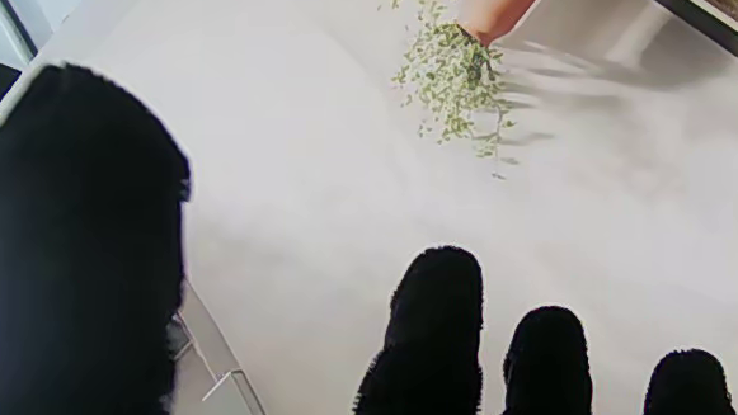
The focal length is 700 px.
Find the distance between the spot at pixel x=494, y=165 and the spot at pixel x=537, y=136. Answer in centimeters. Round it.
6
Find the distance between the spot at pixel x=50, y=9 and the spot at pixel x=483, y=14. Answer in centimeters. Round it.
205
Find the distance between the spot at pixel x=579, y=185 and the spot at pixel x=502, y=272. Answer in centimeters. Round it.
12
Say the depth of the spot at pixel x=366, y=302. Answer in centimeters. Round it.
82
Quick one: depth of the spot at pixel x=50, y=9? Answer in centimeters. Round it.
246
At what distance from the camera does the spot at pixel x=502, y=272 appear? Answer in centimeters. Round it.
73
